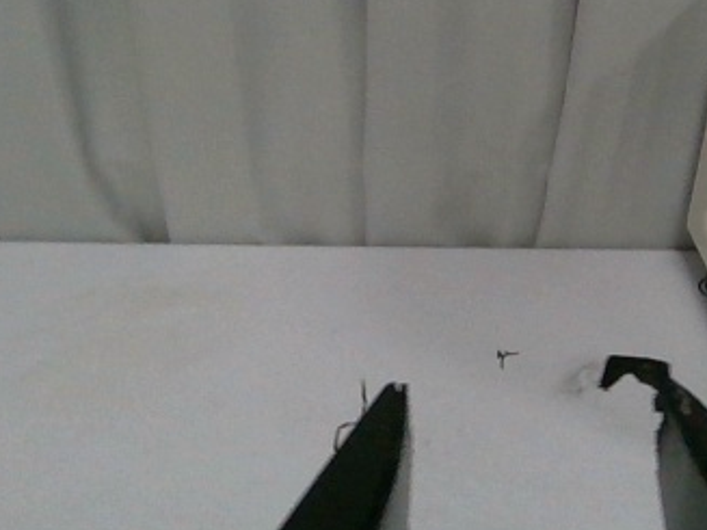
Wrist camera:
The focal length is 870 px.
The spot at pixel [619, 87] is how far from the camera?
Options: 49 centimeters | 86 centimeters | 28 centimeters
49 centimeters
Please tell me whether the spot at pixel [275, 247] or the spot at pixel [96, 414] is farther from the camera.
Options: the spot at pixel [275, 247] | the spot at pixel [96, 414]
the spot at pixel [275, 247]
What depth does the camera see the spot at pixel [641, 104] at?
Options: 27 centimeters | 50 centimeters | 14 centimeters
50 centimeters
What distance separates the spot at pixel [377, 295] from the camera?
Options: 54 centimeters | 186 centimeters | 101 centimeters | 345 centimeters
54 centimeters
